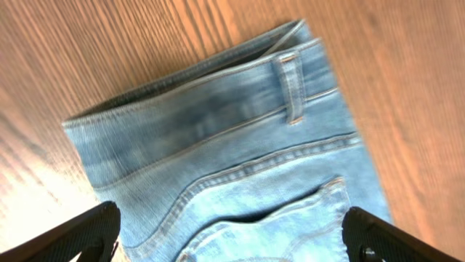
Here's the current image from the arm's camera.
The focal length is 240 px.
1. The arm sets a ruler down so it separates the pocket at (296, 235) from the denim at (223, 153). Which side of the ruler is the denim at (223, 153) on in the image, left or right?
left
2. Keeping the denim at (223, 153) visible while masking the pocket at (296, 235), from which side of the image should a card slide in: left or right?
right
